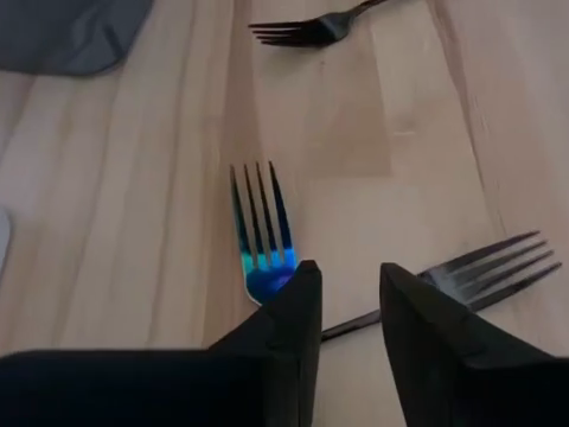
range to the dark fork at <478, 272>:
167mm
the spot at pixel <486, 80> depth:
222mm
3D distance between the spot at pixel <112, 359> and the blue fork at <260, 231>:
150mm
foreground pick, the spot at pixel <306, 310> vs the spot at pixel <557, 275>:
the spot at pixel <306, 310>
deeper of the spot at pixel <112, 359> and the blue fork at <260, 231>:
the blue fork at <260, 231>
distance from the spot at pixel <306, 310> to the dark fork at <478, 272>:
126mm
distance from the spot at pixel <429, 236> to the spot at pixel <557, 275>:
62mm
